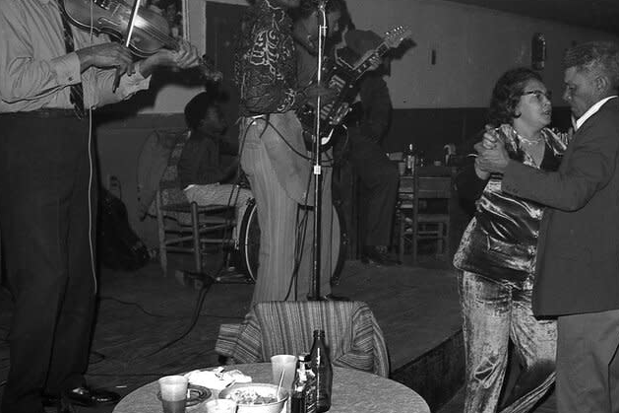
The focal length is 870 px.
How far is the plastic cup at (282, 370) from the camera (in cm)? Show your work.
Edge pixels: (286, 354), (286, 390)
Physical size ≈ 11.1 cm
Size in pixels = 390 − 354 = 36 px
Depth = focal length × physical size / size in pixels = 870 × 11.1 / 36 = 268.2 cm
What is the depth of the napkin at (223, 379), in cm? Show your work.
Edge pixels: (189, 384), (250, 376)
Physical size ≈ 19.6 cm
Size in pixels = √((250 − 189)² + (384 − 376)²) = 62 px
Depth = focal length × physical size / size in pixels = 870 × 19.6 / 62 = 275.0 cm
